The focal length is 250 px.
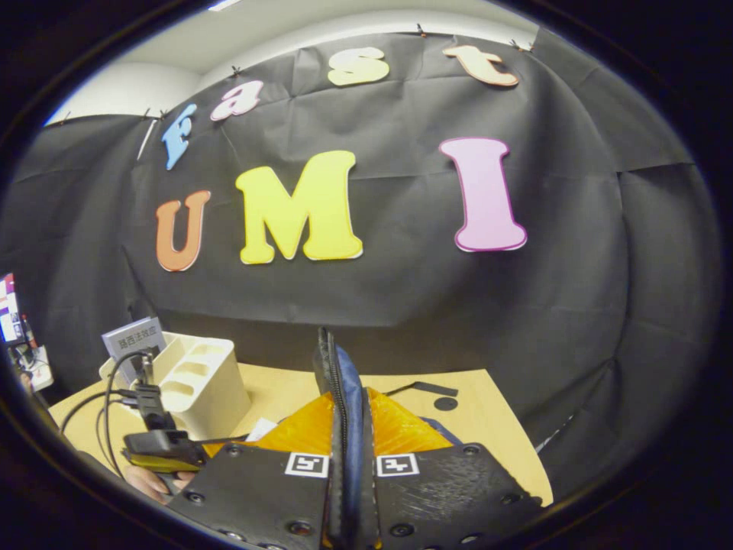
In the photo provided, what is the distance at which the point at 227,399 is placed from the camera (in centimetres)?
37.0

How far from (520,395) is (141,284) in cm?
141.9

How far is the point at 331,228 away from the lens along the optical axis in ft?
1.906

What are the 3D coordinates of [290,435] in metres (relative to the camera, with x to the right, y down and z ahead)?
(-0.031, 0.075, 0.081)

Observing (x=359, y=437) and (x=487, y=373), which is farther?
(x=487, y=373)

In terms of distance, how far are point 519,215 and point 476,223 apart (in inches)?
4.26

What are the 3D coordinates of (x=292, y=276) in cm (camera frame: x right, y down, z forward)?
(-18.6, 0.3, 61.2)

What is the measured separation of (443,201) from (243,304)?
59.6cm

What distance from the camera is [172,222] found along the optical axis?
68.3 cm

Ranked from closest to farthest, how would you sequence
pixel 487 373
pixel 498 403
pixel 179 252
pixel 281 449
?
1. pixel 281 449
2. pixel 498 403
3. pixel 487 373
4. pixel 179 252

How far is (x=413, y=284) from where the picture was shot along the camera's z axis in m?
0.550

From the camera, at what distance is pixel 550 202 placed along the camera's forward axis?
17.50 inches

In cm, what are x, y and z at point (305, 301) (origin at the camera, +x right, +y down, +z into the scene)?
(-15.2, 7.2, 60.9)

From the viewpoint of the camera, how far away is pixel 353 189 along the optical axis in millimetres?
563

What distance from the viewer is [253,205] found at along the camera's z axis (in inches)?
24.43

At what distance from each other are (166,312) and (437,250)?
36.00 inches

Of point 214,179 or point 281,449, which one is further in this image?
point 214,179

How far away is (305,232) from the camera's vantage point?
59.7 centimetres

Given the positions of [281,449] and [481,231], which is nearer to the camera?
[281,449]

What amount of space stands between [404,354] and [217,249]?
0.629 metres

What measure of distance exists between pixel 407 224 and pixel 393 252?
3.05 inches

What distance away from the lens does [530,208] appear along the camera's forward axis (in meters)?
0.458

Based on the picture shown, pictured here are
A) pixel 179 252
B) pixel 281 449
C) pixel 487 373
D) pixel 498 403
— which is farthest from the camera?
pixel 179 252
